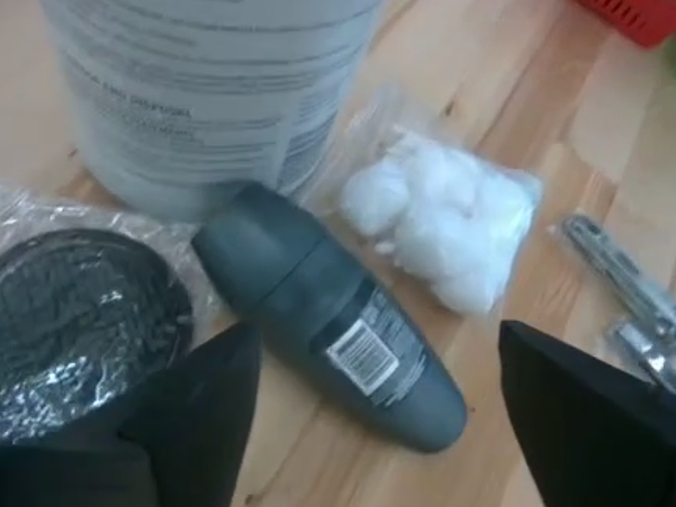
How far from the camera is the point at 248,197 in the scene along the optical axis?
171 millimetres

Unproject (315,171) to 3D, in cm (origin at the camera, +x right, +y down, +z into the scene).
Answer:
(-1.0, -3.5, 21.4)

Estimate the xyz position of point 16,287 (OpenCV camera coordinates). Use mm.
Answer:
(-107, 11, 168)

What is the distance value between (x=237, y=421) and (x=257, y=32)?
0.291ft

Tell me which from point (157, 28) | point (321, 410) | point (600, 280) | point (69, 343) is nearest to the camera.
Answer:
point (157, 28)

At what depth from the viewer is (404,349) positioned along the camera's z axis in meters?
0.173

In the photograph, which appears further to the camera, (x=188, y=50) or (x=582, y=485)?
(x=188, y=50)

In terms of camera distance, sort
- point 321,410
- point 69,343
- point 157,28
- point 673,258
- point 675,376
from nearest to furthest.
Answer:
point 157,28 → point 69,343 → point 321,410 → point 675,376 → point 673,258

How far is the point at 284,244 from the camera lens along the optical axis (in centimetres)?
16.5

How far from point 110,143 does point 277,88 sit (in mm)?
60

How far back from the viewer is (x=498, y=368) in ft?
0.695

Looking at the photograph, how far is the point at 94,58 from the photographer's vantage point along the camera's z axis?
131 millimetres

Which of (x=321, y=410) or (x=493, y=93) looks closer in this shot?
(x=321, y=410)

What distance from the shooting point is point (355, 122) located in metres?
0.251

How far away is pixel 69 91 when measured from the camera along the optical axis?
0.157 meters

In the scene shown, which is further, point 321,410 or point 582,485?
point 321,410

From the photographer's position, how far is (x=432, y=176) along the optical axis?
21.7 centimetres

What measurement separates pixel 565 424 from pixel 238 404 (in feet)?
0.175

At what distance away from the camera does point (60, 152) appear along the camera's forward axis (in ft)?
0.661

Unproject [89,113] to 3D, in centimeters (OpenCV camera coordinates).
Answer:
(-7.6, -4.3, 15.4)

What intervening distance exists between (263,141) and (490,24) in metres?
0.225

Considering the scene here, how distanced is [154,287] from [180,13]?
0.099 m

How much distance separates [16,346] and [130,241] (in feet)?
0.166
